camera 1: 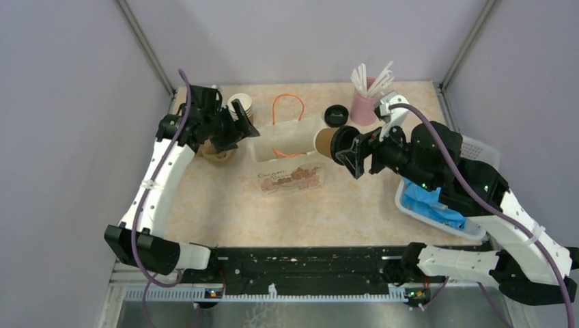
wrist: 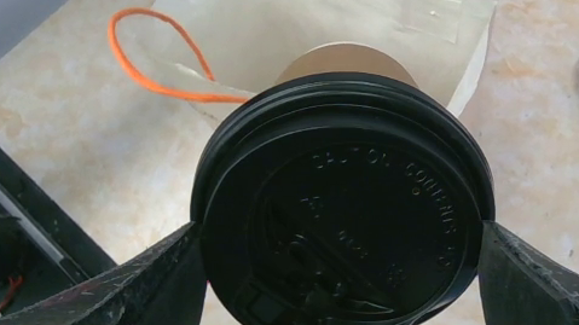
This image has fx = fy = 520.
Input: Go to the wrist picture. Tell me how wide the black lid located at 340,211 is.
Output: about 83 millimeters
